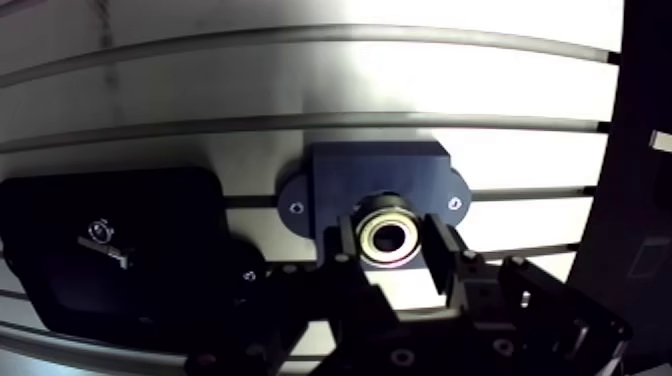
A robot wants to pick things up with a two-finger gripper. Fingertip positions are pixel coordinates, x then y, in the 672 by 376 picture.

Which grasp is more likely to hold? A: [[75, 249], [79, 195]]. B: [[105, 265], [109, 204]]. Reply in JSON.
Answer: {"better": "B", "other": "slips"}

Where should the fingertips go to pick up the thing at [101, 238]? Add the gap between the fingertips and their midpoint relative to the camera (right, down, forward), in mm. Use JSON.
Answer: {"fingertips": [[105, 262], [108, 207]], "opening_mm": 48, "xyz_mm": [-149, 31, 235]}

